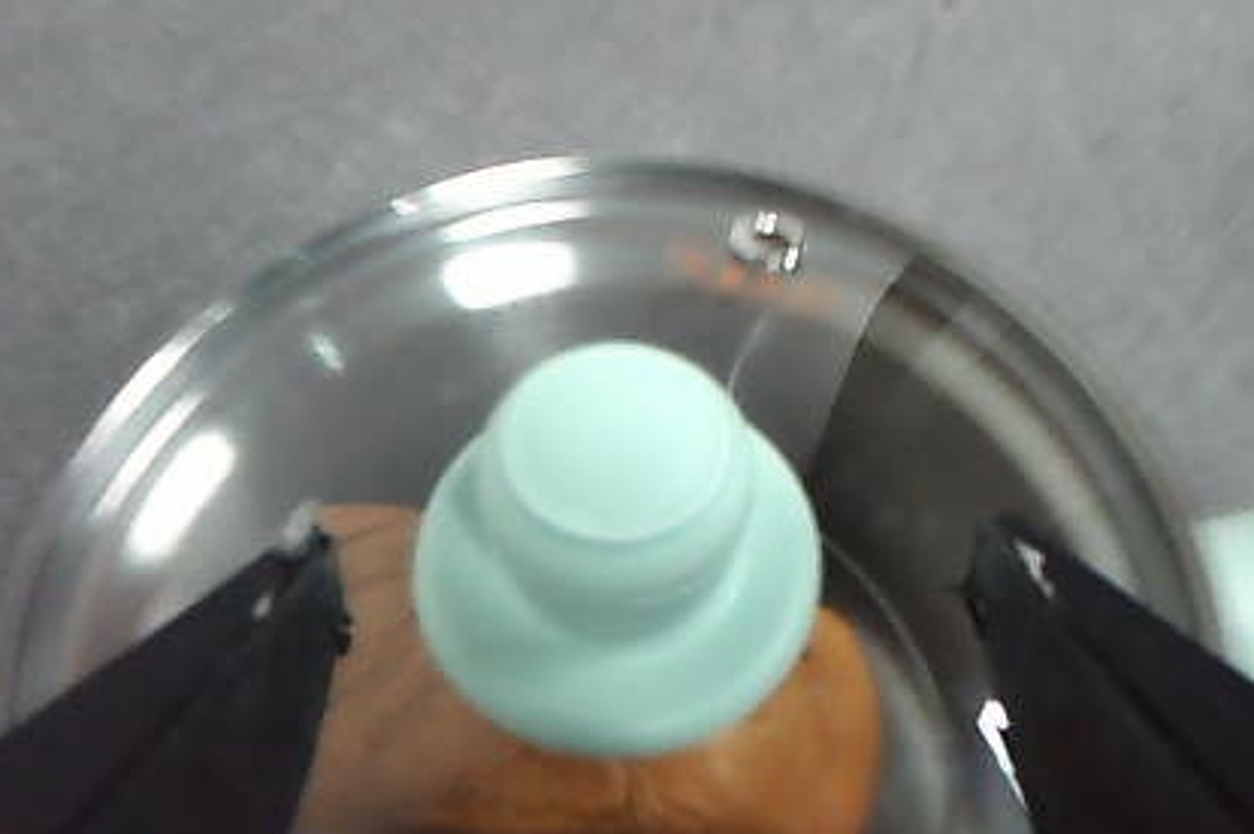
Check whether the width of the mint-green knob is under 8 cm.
yes
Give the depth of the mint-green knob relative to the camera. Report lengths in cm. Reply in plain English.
Looks like 15 cm.
